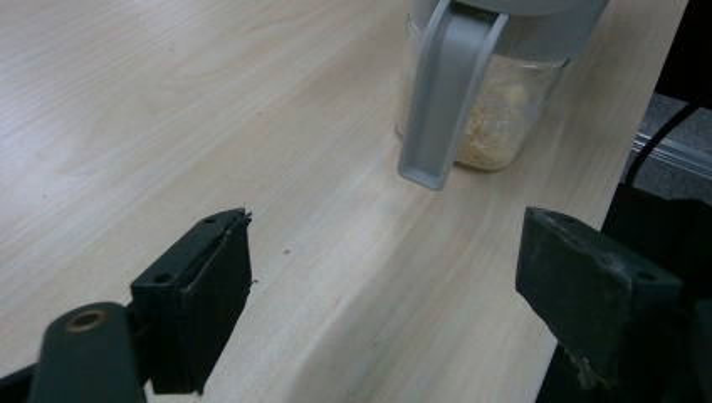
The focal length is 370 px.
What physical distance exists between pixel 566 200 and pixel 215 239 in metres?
0.18

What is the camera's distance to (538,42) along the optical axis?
0.427 ft

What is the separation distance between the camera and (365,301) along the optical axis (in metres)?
0.16

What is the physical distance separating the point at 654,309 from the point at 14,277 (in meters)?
0.22

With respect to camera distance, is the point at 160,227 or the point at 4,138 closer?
the point at 160,227

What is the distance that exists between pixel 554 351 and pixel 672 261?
0.688 feet

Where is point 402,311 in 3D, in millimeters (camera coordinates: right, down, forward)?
(19, 46, 154)

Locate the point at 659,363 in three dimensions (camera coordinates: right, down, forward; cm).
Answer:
(5.3, 2.8, 6.3)

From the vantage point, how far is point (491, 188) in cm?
19.2

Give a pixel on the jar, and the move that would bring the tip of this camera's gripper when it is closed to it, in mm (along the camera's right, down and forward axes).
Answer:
(494, 109), offset (51, -48, 45)

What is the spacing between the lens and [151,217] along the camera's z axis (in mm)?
178

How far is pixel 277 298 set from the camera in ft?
0.51

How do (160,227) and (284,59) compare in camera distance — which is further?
(284,59)

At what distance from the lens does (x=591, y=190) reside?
0.19 m

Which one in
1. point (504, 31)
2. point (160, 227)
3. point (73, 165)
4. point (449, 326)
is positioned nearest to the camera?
point (504, 31)

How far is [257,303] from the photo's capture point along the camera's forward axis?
155mm

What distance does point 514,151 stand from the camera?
186 millimetres

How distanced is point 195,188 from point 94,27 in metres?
0.19

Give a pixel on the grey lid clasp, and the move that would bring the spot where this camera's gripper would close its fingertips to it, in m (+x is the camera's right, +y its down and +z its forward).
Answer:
(445,93), offset (0.022, -0.046, 0.016)
